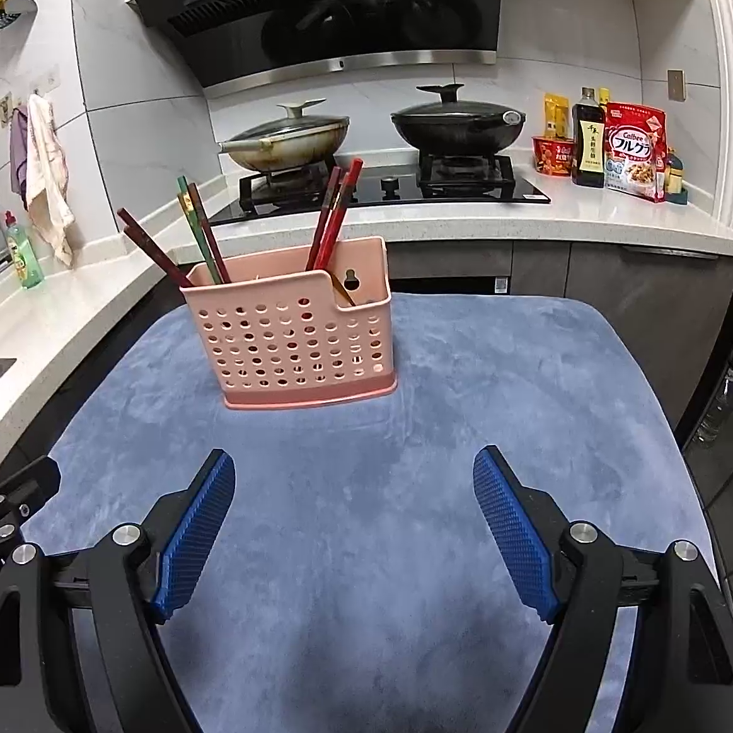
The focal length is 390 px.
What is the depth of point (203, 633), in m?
0.213
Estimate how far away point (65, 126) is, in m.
0.574
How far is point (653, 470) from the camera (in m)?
0.267
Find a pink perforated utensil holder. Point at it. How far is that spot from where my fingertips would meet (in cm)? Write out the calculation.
Where the fingertips would meet: pixel (357, 463), depth ≈ 12.9 cm
Pink perforated utensil holder: pixel (283, 343), depth ≈ 35.3 cm
Forward = object depth − fingertip depth = 35.3 − 12.9 = 22.4 cm
Right of the fingertips ≈ -6.6 cm
Down from the fingertips ≈ -4.8 cm
Distance = √(forward² + right² + down²) = √(22.4² + (-6.6)² + (-4.8)²) = 23.8 cm
